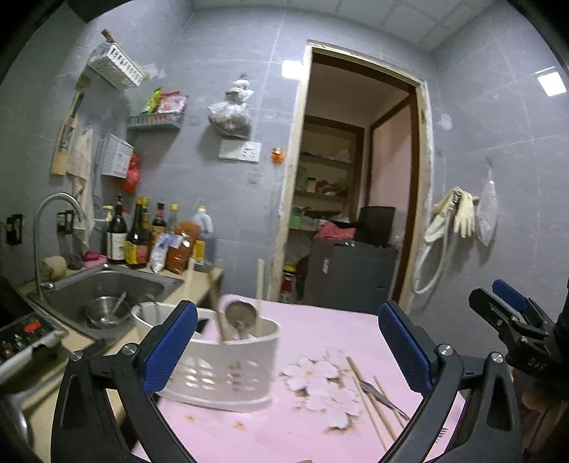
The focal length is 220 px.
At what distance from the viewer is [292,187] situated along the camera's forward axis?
92.2 cm

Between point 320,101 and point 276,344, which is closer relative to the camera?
point 276,344

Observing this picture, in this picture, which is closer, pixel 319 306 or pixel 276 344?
pixel 276 344

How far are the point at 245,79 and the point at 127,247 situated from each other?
0.894 m

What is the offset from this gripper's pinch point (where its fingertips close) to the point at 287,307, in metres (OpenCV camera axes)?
(0.005, 0.154, 0.459)

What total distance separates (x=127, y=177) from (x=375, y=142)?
2088mm

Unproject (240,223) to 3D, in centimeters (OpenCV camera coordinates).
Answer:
(-19.0, -7.1, 89.8)

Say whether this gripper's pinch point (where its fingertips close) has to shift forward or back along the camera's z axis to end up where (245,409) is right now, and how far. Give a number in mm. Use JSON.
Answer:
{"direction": "forward", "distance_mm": 94}

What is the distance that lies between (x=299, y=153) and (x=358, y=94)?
893mm

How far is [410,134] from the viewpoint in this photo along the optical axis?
129.1cm

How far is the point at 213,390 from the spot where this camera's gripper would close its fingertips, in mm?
195

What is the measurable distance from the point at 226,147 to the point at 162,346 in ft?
2.990

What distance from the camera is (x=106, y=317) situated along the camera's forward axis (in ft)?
1.687

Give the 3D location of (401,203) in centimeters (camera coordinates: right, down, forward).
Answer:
(83.7, -26.7, 140.7)

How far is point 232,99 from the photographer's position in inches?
29.82

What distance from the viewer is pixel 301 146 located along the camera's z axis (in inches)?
85.59

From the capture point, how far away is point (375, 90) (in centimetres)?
156.2

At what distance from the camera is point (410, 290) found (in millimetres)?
1006

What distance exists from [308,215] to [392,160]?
99.1 cm

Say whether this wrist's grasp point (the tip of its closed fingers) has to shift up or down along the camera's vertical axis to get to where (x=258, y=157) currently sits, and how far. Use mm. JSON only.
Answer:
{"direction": "up", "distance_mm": 382}

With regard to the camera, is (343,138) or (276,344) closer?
(276,344)

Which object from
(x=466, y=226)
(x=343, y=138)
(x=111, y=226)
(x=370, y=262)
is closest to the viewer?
(x=111, y=226)

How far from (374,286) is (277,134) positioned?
1134 mm

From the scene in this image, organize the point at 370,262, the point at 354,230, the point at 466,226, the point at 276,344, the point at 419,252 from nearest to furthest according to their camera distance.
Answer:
1. the point at 276,344
2. the point at 466,226
3. the point at 419,252
4. the point at 370,262
5. the point at 354,230

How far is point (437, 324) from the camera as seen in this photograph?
0.859 m

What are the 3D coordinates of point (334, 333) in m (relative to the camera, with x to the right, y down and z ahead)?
(0.117, 0.224, 0.484)

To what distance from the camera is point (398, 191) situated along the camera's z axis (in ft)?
4.792
